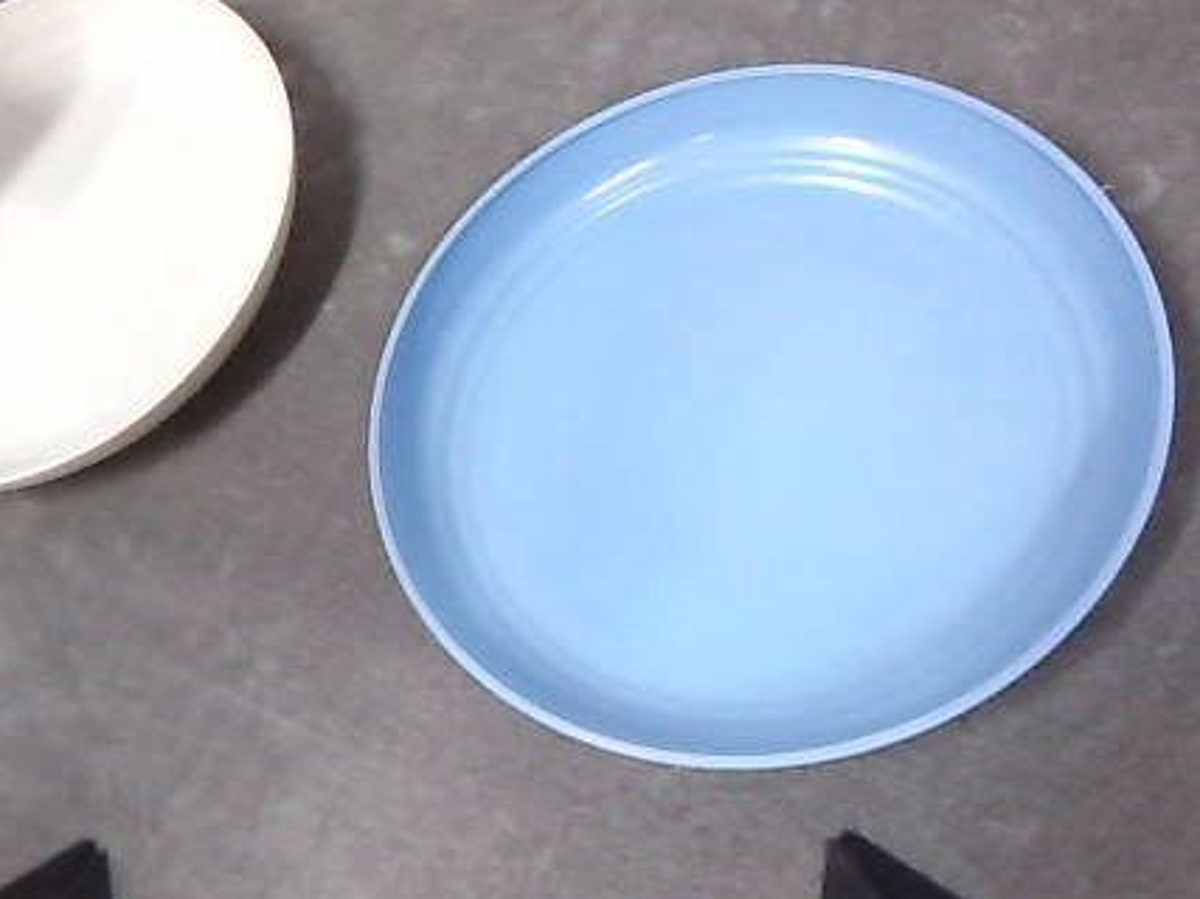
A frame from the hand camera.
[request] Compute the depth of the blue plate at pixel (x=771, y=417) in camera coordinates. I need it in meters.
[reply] 0.343 m
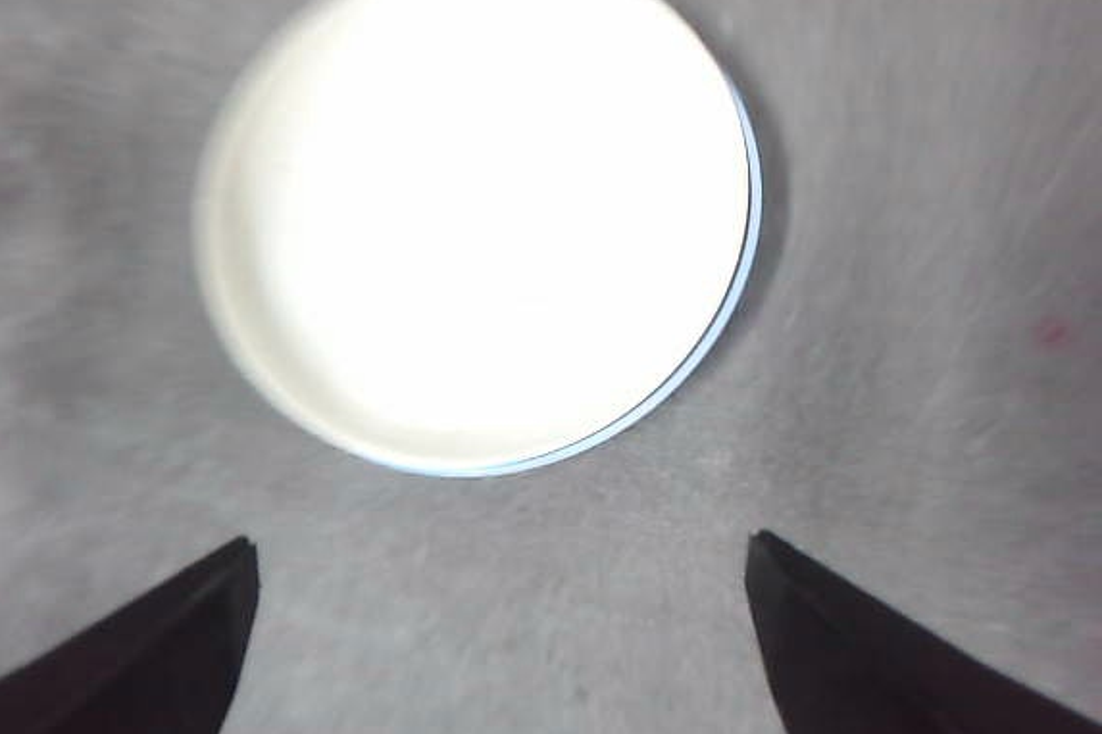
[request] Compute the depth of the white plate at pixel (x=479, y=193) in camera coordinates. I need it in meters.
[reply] 0.351 m
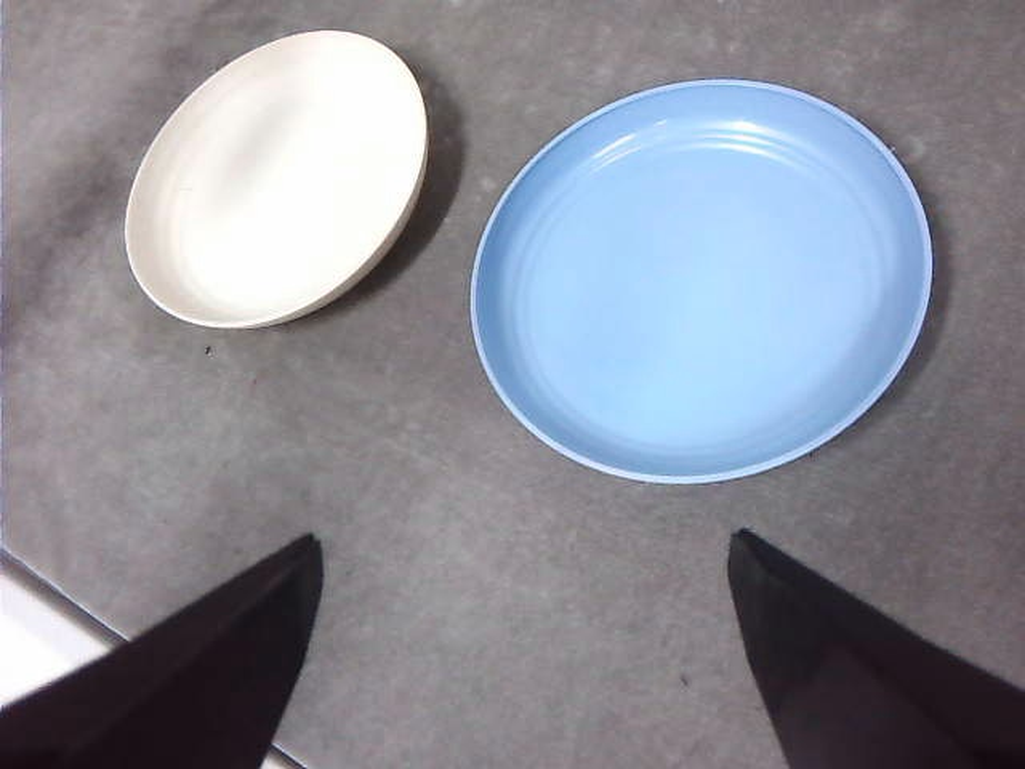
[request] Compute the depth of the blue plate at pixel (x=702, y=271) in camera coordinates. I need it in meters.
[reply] 0.343 m
